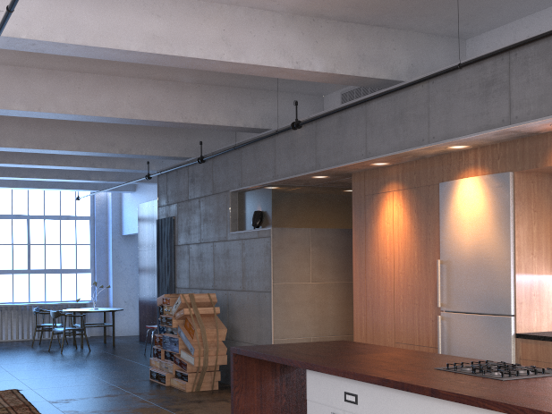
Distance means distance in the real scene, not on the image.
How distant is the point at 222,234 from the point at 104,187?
7.65 meters

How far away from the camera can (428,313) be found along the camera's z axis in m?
7.88

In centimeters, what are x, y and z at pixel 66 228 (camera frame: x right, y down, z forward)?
(-517, 53, 1944)

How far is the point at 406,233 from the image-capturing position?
8.25m

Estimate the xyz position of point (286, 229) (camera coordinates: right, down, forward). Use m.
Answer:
(0.13, 0.29, 10.03)

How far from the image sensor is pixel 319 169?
8.91 metres

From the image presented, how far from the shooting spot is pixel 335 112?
27.7 feet

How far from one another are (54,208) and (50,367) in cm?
689

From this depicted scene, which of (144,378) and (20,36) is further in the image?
(144,378)

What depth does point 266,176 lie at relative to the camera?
10.1m

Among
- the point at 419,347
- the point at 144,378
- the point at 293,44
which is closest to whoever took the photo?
the point at 293,44

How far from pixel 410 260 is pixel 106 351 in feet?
30.0

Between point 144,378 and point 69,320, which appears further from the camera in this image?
point 69,320

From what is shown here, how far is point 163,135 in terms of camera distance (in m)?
12.9

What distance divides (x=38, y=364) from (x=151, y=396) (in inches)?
175

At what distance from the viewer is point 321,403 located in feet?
18.3

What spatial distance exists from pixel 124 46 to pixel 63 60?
8.09 feet

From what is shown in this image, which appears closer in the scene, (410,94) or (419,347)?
(410,94)

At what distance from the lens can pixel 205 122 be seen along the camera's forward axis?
10.1 metres

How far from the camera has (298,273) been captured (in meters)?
10.1

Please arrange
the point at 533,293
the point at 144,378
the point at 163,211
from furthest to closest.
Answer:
the point at 163,211
the point at 144,378
the point at 533,293

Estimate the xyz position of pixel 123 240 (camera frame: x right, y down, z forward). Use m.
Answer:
(-3.77, 0.82, 19.56)

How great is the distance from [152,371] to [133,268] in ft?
27.6
